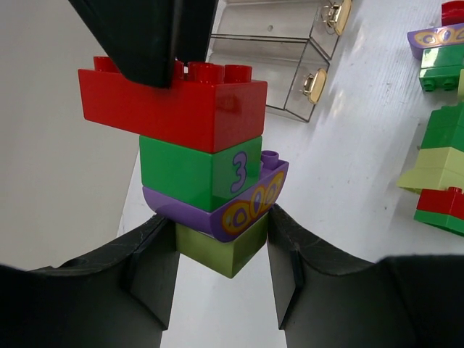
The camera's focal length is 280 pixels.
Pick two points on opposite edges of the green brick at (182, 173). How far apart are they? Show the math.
Actual size ≈ 4.3 cm
Edges: (141, 173), (258, 174)
Apparent size = sqrt((258 - 141)^2 + (174 - 173)^2) = 117 px
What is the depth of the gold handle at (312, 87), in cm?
30.5
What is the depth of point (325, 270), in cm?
6.3
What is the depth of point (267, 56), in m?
0.41
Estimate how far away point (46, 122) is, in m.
0.46
